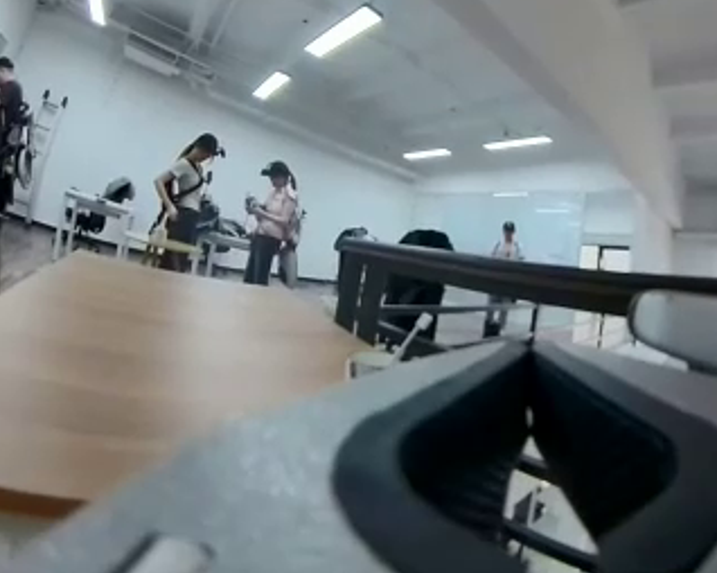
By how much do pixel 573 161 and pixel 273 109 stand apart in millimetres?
4673

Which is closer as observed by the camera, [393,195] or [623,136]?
[623,136]

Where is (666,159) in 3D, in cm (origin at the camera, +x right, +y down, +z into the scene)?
(397.6, -149.3, 300.7)

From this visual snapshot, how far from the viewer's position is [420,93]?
443.4 cm

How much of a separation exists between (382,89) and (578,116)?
12.114 feet

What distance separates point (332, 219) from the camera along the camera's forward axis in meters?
5.860

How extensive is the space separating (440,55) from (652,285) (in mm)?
3998

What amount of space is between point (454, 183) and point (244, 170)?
318.8 cm

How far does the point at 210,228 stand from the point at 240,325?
2.901m

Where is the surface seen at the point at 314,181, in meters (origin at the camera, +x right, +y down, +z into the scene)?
(-0.765, -1.637, 5.595)

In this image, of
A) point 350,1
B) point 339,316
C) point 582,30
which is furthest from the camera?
point 350,1

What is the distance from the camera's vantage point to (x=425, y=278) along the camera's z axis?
32.36 inches

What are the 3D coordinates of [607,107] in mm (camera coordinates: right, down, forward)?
(1726, -1240, 1735)

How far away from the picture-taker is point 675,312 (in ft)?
0.289

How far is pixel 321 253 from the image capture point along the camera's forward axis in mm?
5900

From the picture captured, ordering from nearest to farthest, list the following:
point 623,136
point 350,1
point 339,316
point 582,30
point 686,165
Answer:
point 339,316
point 582,30
point 623,136
point 350,1
point 686,165

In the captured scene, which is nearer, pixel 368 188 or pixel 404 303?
pixel 404 303

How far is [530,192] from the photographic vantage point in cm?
440.9

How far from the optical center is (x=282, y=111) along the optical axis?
5.002m

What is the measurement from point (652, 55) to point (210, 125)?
5760mm

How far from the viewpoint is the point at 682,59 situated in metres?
1.838

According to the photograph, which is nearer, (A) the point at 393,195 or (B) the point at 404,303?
(B) the point at 404,303

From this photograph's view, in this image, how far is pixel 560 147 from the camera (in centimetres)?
408.5
